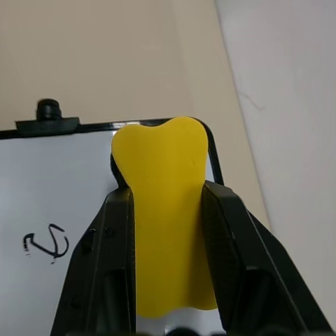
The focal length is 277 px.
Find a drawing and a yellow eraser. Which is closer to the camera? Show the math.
Drawing: pixel (46, 244), depth ~ 12.8 cm
Yellow eraser: pixel (165, 210), depth ~ 9.4 cm
Depths: 9.4 < 12.8
Closer: yellow eraser
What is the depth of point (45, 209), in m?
0.132
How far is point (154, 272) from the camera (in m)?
0.090
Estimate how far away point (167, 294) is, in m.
0.089
